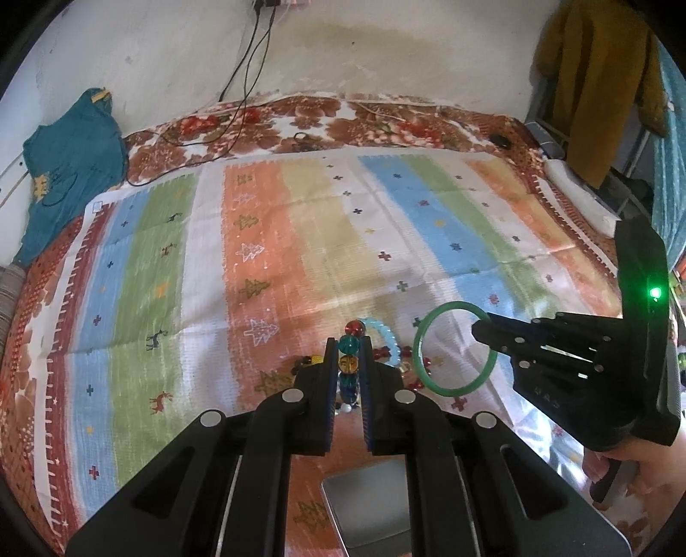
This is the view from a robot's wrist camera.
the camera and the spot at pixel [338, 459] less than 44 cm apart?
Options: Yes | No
Yes
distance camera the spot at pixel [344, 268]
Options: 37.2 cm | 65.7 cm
37.2 cm
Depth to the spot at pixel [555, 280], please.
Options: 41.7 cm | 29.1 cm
41.7 cm
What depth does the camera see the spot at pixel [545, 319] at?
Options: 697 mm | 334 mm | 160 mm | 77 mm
160 mm
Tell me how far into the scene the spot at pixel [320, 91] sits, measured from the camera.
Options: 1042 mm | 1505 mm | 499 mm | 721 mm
721 mm
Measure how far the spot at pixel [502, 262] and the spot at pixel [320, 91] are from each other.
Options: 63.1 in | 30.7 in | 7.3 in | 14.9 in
30.7 in
